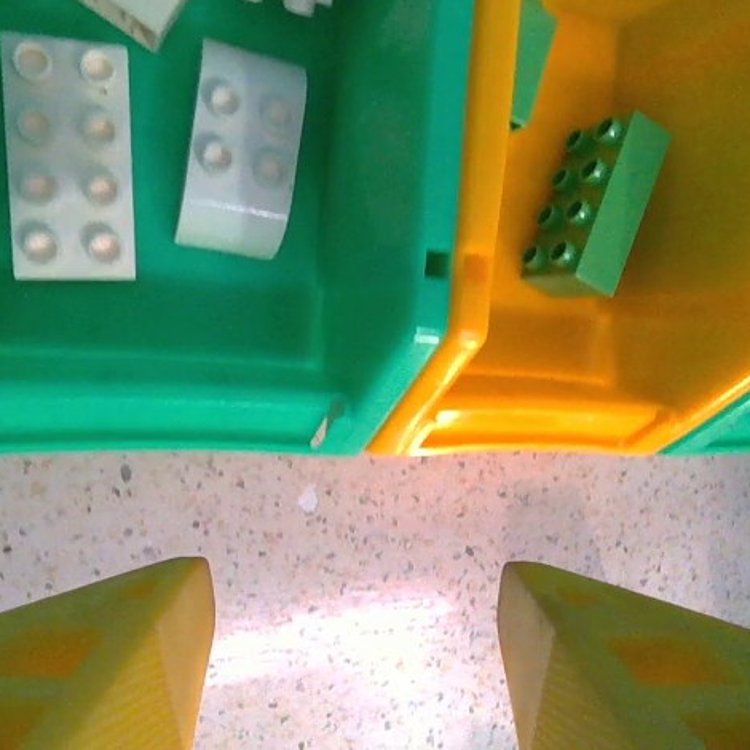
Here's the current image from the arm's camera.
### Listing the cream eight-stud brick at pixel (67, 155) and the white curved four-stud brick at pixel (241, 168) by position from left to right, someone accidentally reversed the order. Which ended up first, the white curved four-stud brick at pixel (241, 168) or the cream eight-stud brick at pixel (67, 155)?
the white curved four-stud brick

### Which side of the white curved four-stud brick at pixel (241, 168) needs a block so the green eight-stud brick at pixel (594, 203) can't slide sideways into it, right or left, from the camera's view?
right

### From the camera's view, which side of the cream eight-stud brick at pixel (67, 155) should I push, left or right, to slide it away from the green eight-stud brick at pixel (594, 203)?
right

